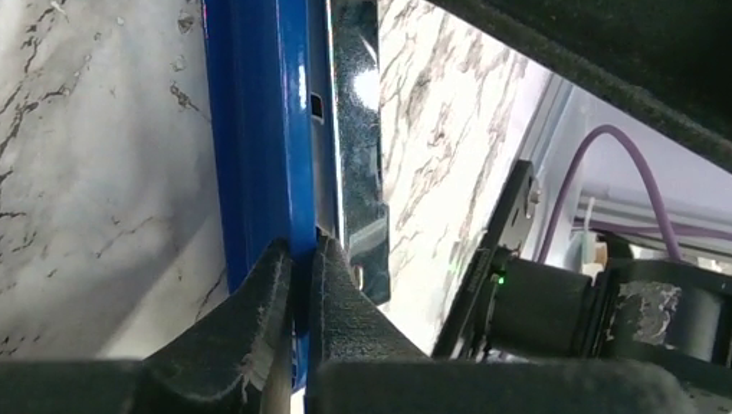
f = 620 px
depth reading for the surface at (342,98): 13.9 centimeters
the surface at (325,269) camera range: 11.9 centimeters
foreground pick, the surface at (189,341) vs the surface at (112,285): the surface at (189,341)
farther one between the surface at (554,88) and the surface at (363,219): the surface at (554,88)
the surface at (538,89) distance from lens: 45.7 centimeters
